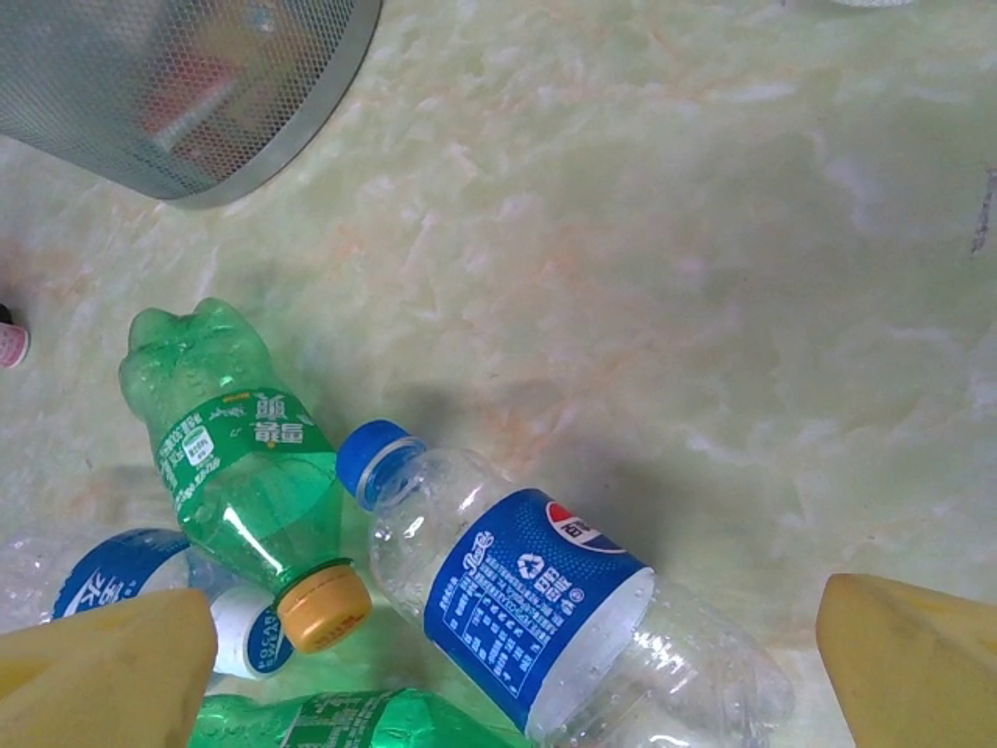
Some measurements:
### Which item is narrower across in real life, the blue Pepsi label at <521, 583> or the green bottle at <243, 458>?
blue Pepsi label

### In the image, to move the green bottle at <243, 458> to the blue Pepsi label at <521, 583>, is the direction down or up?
down

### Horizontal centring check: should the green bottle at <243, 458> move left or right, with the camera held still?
right

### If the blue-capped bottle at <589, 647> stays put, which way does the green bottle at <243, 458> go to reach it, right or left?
right

